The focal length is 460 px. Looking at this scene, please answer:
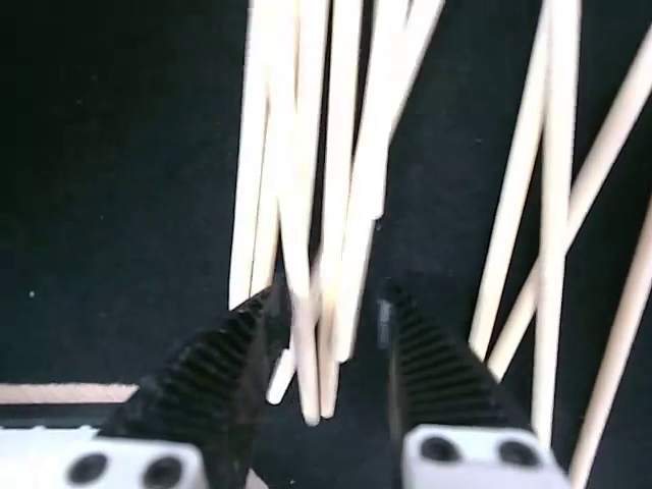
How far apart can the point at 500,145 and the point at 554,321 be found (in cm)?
5.3

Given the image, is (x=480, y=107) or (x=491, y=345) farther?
(x=491, y=345)

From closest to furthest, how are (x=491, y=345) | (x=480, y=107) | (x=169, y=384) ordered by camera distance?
(x=169, y=384) → (x=480, y=107) → (x=491, y=345)

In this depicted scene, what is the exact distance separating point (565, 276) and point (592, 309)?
1.5cm

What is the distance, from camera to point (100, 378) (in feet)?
0.482

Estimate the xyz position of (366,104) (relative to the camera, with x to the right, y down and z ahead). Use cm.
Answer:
(1.1, -3.2, 11.1)

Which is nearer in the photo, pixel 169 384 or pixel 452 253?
pixel 169 384

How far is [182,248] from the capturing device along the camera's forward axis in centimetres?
12.8

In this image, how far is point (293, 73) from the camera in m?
0.108

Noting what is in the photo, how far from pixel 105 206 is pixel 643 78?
0.137m

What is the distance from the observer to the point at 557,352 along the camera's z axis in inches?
5.66

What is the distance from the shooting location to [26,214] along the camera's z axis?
124 mm

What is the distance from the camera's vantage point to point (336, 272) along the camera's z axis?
5.03 inches

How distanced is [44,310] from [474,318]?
0.127 metres

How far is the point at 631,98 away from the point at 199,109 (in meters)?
0.103

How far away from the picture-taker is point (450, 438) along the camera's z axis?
0.078 meters

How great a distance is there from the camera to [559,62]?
105 mm

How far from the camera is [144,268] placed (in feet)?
0.430

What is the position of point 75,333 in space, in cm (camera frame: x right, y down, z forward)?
(-7.4, 2.9, 14.0)

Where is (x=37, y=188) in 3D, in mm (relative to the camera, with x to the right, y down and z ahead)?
(-74, -13, 121)

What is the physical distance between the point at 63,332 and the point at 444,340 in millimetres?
111

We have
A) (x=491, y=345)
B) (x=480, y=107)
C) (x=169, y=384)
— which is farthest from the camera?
(x=491, y=345)

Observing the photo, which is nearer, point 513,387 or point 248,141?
point 248,141
